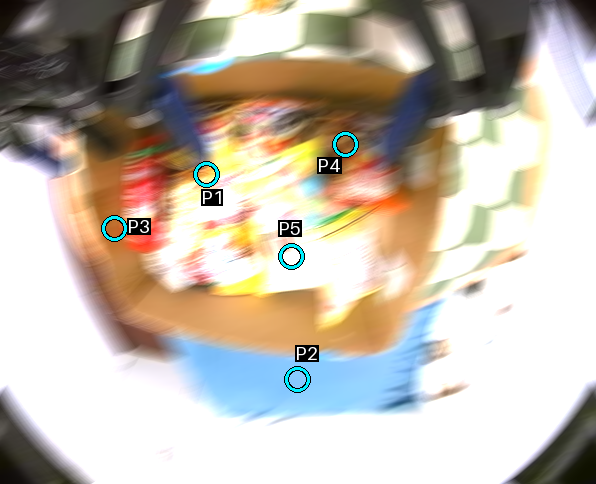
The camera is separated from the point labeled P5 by 25.5 cm.
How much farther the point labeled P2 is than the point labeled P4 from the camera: 67.8 cm.
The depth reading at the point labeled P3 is 21.9 cm.
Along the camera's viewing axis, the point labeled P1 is 22.8 cm out.
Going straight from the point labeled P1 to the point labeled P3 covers 14.4 cm.
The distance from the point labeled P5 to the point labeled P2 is 88.2 cm.
